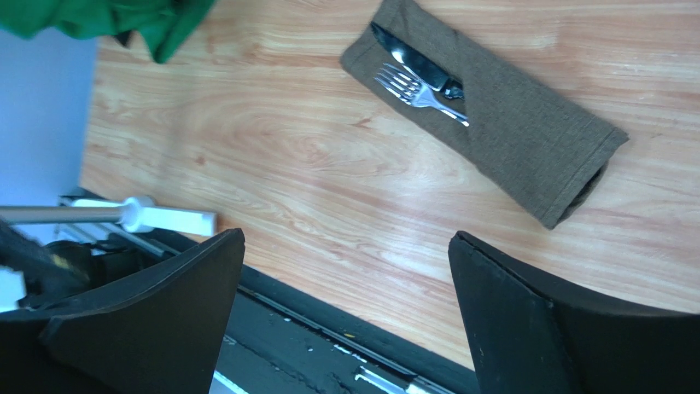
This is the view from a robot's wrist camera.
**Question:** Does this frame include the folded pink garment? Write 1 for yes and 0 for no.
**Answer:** 0

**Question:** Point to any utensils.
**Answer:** <415, 71>

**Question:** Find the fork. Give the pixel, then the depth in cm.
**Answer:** <421, 93>, 33.1 cm

